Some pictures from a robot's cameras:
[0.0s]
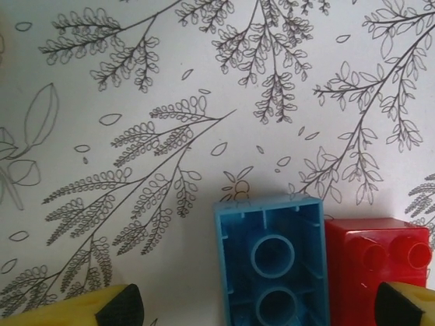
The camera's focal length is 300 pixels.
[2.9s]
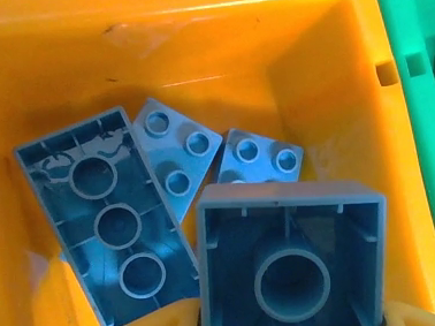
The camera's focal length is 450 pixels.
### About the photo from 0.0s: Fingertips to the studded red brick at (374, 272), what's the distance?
3.9 cm

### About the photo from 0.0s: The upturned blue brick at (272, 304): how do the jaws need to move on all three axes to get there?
right by 0.5 cm, down by 0.4 cm and forward by 0.1 cm

